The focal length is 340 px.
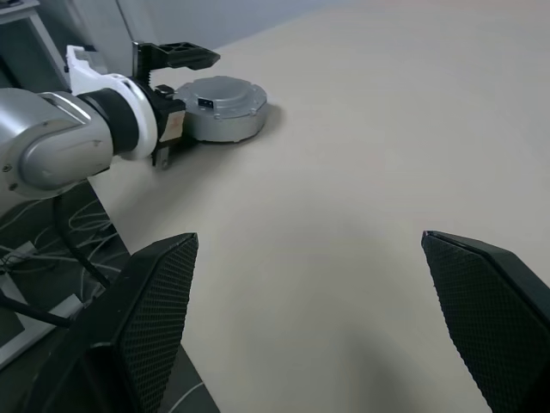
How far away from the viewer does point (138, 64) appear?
27.7 cm

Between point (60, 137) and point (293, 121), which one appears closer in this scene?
point (60, 137)

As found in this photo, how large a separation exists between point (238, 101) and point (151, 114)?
0.094m

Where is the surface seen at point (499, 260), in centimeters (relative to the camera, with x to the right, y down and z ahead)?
(4.8, 1.1, 7.2)

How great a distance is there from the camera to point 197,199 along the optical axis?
0.970ft

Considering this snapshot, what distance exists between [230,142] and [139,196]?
107 mm

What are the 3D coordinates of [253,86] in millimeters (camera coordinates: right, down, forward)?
(-22, -127, 348)

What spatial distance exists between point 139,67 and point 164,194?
10.9 cm

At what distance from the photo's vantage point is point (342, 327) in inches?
6.90

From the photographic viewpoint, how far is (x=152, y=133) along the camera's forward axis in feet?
0.850

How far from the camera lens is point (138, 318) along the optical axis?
0.062 metres

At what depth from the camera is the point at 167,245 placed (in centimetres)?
8.5

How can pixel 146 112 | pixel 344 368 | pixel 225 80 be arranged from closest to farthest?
pixel 344 368 < pixel 146 112 < pixel 225 80

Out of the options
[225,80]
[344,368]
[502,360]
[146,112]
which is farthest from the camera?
[225,80]

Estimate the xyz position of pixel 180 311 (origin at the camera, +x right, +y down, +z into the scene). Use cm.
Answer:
(-2.4, 2.6, 8.5)

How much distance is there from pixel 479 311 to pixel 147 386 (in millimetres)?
71

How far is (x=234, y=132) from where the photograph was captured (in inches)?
12.72

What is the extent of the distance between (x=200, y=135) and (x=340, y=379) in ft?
0.813

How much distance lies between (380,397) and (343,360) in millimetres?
24

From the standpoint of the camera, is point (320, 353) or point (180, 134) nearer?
point (320, 353)

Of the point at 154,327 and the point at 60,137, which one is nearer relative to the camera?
the point at 154,327

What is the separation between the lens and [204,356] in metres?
0.186

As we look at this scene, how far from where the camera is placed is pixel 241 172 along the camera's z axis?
0.314 meters
